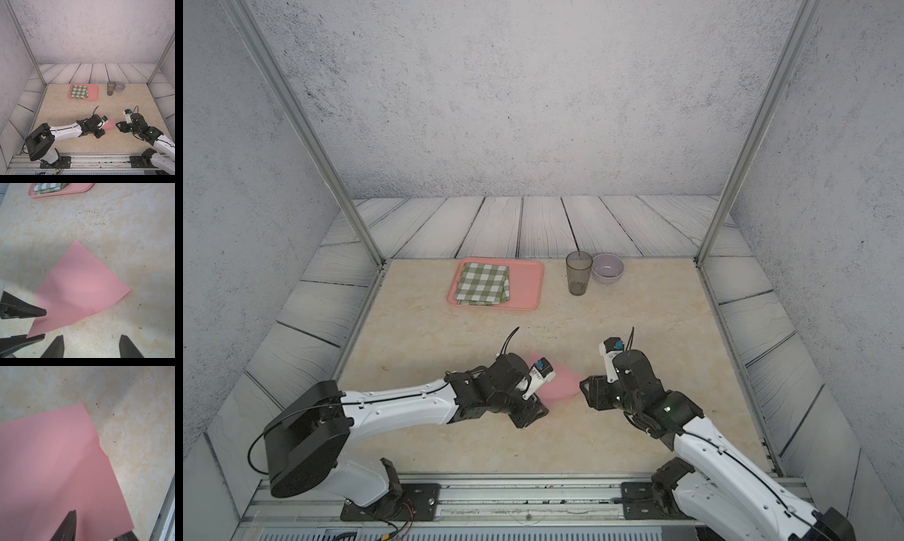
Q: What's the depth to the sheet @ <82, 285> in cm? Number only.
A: 24.5
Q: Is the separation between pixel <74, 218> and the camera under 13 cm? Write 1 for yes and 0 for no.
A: 0
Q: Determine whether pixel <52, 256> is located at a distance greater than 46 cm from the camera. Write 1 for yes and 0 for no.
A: 0
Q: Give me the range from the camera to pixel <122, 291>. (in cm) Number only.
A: 20.2
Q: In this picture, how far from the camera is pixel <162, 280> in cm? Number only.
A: 17.8
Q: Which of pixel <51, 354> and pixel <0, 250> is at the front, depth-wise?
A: pixel <51, 354>
